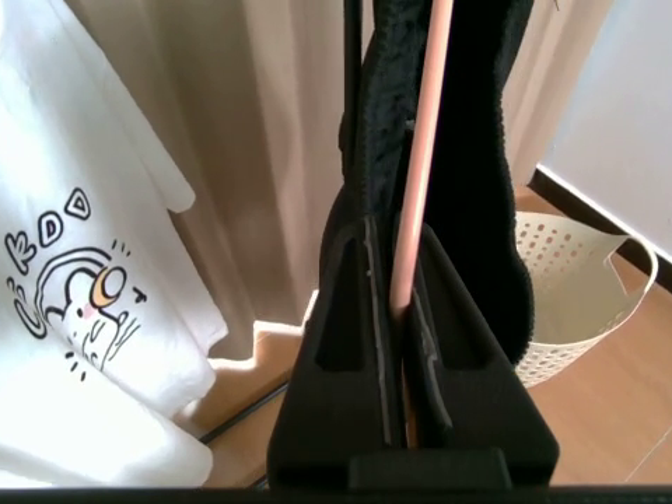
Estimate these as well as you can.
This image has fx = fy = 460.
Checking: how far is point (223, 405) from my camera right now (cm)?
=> 116.0 cm
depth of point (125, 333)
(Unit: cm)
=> 60.4 cm
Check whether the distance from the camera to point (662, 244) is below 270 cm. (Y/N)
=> Y
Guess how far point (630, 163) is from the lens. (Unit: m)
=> 1.232 m
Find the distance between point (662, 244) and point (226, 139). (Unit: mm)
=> 1230 mm
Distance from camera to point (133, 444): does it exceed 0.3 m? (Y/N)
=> Y
